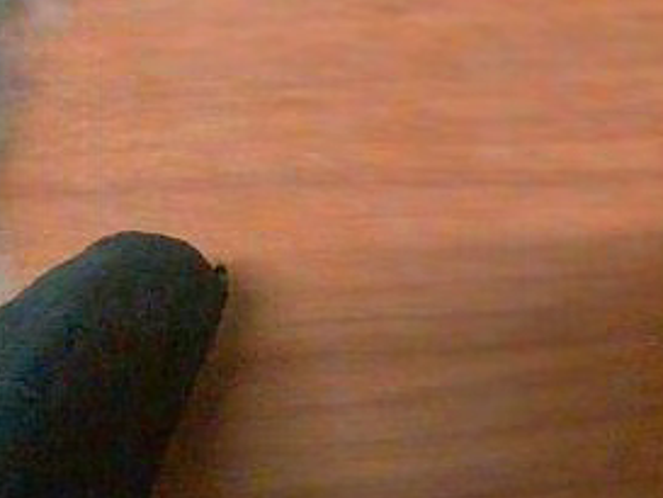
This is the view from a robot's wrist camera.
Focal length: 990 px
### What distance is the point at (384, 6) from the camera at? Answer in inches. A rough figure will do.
5in

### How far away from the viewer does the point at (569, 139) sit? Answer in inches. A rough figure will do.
5in

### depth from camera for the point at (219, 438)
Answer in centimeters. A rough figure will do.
11cm

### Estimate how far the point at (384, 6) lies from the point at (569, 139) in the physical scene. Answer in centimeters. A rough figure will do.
3cm

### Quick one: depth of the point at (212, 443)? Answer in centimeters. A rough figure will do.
10cm

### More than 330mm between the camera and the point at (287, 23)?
no

